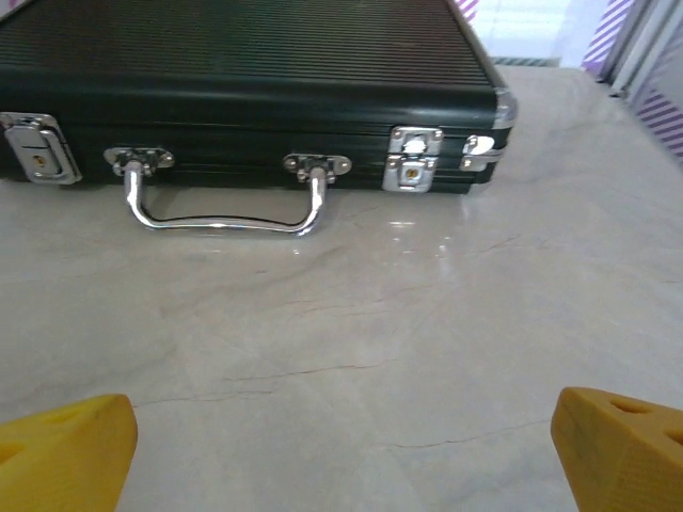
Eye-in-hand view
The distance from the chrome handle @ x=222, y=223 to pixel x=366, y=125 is 9 cm.
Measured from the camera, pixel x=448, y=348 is 19 cm away.
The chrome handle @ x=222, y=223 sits 22 cm from the camera.
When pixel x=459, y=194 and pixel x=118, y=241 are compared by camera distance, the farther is pixel x=459, y=194.
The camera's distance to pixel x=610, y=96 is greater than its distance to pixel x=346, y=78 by 18 cm.
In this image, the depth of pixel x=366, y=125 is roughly 21 cm.
